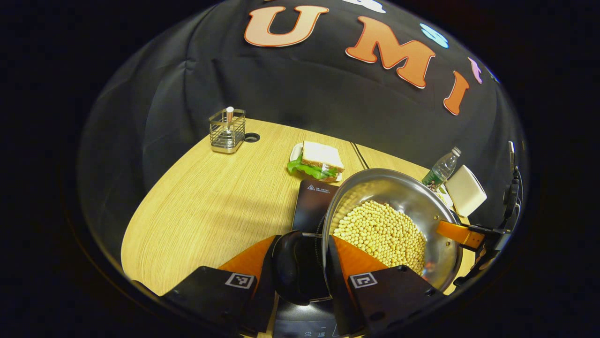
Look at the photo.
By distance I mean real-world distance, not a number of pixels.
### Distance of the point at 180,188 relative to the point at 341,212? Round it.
Measured in 3D, the distance from the point at 341,212 to the point at 180,188 is 15 in.

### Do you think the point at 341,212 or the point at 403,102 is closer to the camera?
Of the point at 403,102 and the point at 341,212, the one nearer the lens is the point at 341,212.

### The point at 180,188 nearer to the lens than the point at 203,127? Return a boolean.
True

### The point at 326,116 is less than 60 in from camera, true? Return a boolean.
True

